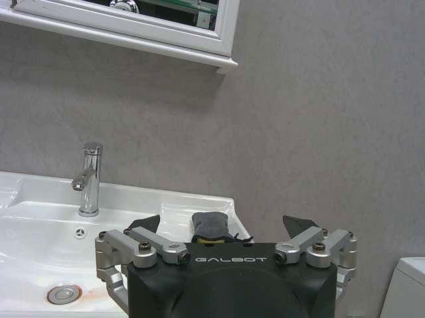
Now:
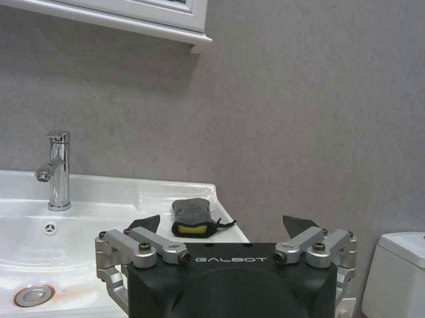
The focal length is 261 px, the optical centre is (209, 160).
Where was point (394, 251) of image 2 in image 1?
[414, 276]
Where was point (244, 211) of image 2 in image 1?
[260, 227]
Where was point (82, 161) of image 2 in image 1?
[111, 171]
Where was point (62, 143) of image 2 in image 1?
[95, 155]
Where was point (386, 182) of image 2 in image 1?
[407, 204]
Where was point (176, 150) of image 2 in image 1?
[198, 164]
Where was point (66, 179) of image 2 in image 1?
[96, 187]
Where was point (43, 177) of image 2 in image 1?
[78, 186]
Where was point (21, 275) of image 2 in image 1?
[53, 275]
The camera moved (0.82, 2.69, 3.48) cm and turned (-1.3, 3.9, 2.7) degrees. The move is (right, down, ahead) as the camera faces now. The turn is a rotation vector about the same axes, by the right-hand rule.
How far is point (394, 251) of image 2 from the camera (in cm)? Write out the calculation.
Same point in image 1: (414, 276)
Lens distortion: small
Corrected for the turn = (414, 276) rotated by (1.3, -3.9, -2.7) degrees = (390, 255)
Parallax in x = 390 - 394 = -4 px, too small to triangulate
Depth by eye ~ 91.5 cm
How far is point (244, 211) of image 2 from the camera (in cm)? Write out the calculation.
Same point in image 1: (260, 227)
Lens distortion: small
Corrected for the turn = (260, 227) rotated by (1.3, -3.9, -2.7) degrees = (244, 218)
Parallax in y = 218 - 211 = 7 px, too small to triangulate
Depth by eye ~ 84.2 cm
